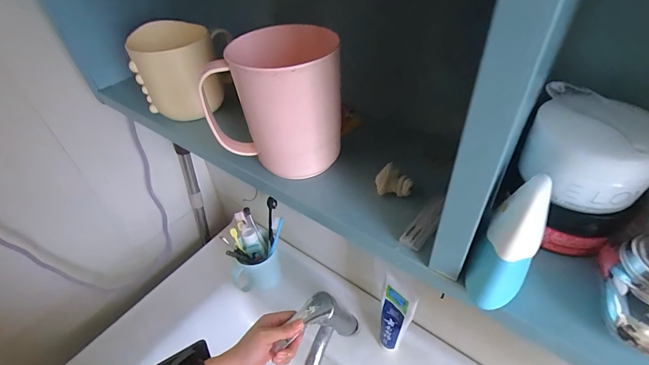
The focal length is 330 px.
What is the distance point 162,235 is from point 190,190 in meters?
0.139

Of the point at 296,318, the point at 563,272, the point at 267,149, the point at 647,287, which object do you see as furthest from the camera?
the point at 296,318

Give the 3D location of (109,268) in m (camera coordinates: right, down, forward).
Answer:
(-0.459, 0.184, 0.703)

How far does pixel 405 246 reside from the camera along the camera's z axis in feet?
0.715

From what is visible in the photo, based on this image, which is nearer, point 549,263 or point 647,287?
point 647,287

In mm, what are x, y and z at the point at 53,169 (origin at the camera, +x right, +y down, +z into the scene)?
(-465, -23, 566)

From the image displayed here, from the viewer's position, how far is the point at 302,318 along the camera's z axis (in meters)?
0.476

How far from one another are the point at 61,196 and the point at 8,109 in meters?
0.193

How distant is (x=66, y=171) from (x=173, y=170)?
0.577 ft

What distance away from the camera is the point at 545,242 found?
0.207 meters

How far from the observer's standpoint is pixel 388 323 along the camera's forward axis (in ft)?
1.601

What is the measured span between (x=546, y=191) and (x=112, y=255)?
796mm

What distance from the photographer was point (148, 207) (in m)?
0.712

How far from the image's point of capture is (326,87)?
22.7cm

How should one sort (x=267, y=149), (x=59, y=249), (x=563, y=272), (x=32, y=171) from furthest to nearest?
1. (x=59, y=249)
2. (x=32, y=171)
3. (x=267, y=149)
4. (x=563, y=272)

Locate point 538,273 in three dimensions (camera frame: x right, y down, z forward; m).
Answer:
(0.133, 0.057, 0.205)

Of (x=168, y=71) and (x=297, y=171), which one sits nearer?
(x=297, y=171)

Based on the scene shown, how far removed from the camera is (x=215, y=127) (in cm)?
26.6

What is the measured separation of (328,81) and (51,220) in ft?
2.169

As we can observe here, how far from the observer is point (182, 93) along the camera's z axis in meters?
0.357

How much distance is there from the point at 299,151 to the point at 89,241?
0.641 metres

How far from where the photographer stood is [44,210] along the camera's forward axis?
0.597 m
